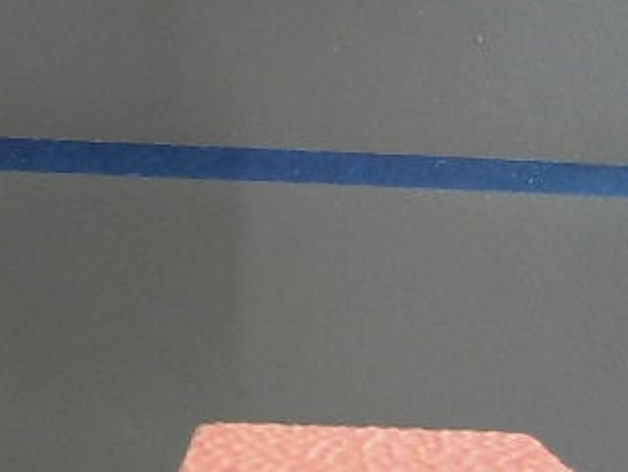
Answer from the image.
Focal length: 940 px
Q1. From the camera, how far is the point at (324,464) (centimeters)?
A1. approximately 12.2 centimeters

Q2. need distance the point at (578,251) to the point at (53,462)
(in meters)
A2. approximately 0.173 meters

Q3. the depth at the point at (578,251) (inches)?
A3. approximately 11.7 inches

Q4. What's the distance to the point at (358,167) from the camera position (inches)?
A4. approximately 11.5 inches

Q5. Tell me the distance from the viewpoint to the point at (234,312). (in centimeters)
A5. approximately 29.1 centimeters

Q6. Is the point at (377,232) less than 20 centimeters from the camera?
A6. no

